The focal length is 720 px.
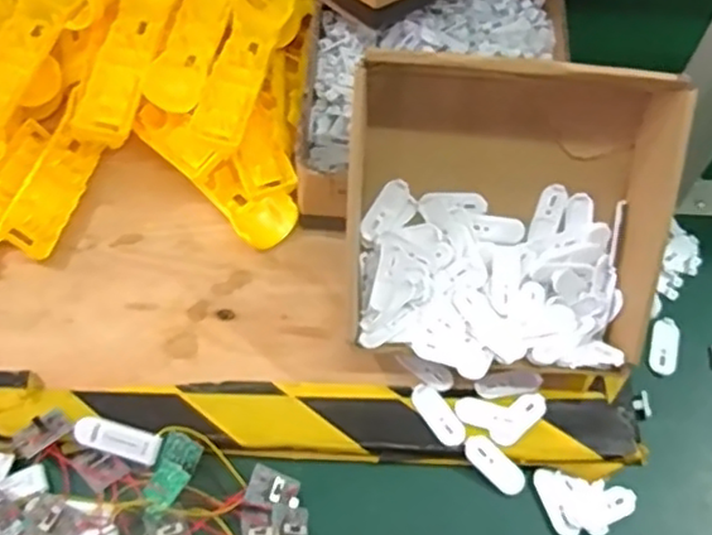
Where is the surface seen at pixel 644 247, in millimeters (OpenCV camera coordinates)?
(203, -13, 511)

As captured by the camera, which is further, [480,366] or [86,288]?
[86,288]

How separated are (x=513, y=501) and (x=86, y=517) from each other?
0.291 meters

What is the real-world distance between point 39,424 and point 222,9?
0.381 meters

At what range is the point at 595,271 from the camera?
0.539 meters

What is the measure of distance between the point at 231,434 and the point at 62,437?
0.388ft

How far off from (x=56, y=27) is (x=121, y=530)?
0.425 m

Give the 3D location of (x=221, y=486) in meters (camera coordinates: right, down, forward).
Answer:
(-0.093, 0.152, 0.493)

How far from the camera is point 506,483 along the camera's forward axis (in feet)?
1.660

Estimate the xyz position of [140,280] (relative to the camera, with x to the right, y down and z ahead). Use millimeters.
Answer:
(-171, 11, 571)

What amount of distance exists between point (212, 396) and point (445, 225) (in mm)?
210

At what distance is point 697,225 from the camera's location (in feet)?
2.115

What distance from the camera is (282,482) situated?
0.487m

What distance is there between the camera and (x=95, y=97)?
0.593 meters

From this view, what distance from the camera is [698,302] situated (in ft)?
1.980

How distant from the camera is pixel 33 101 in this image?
61.3cm

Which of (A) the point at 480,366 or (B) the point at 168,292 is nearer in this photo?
(A) the point at 480,366

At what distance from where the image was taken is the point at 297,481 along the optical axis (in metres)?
0.500

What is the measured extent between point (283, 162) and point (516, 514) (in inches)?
12.79

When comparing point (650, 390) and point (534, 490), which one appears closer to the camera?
point (534, 490)

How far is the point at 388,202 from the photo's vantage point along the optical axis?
537 millimetres
